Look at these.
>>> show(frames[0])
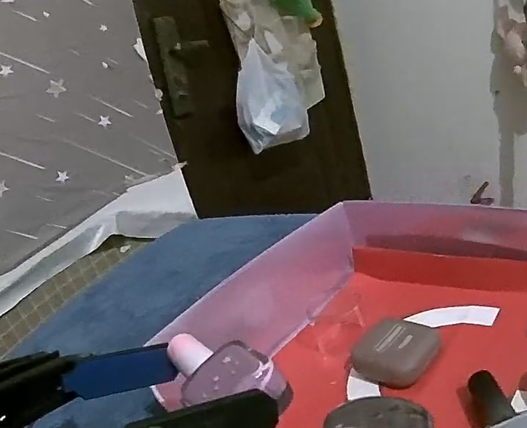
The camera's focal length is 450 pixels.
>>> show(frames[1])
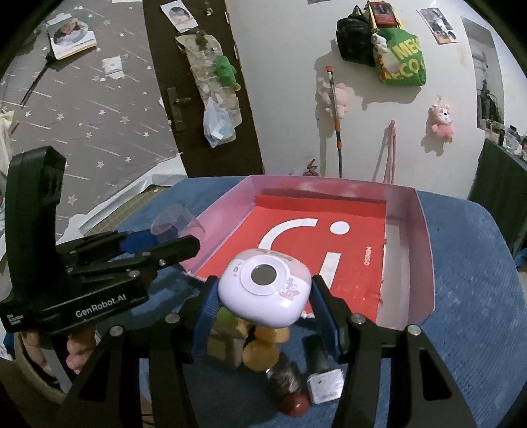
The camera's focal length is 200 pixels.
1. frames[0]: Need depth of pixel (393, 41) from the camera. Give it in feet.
~4.7 feet.
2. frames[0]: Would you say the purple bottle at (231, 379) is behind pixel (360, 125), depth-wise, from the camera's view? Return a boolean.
False
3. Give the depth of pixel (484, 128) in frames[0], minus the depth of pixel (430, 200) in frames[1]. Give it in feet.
3.3 feet.
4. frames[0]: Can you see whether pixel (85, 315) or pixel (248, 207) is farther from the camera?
Pixel (248, 207).
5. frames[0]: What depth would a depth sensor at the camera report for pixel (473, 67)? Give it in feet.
~4.2 feet.
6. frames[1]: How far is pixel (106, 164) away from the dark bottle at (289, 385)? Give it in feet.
~2.9 feet.
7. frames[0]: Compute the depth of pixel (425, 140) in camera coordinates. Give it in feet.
~4.9 feet.
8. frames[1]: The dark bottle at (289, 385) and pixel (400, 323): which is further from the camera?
Pixel (400, 323).
